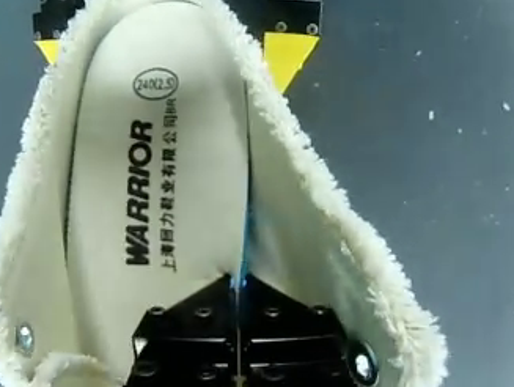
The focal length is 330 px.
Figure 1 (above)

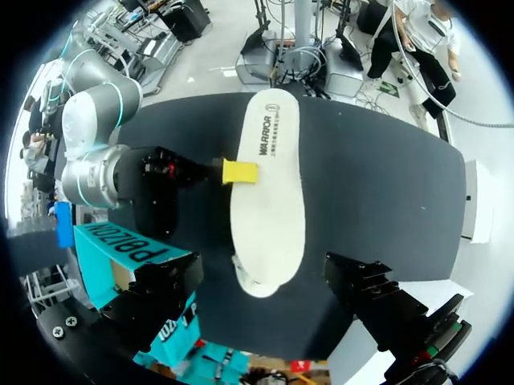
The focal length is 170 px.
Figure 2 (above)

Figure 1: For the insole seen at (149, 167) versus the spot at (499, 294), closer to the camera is the insole seen at (149, 167).
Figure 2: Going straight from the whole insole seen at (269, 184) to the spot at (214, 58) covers 174.9 cm.
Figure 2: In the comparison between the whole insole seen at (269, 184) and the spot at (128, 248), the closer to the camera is the whole insole seen at (269, 184).
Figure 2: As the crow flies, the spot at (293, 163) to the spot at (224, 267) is 27.4 cm.
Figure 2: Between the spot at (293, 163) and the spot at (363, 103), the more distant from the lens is the spot at (363, 103).
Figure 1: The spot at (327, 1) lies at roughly 14.0 cm from the camera.
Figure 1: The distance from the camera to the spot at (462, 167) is 14.5 cm.
